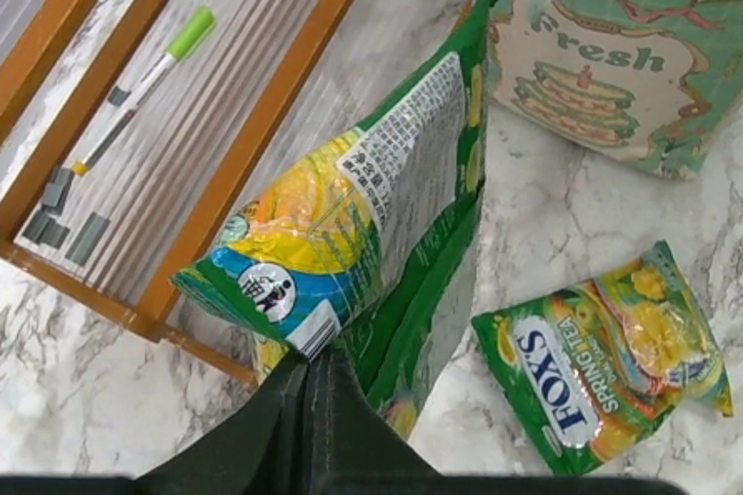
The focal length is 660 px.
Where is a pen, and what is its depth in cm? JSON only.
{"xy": [199, 24], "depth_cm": 43.4}
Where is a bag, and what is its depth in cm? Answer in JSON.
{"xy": [632, 35], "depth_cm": 36.3}
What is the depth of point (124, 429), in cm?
53.7
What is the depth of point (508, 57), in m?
0.46
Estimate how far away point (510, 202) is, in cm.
53.4
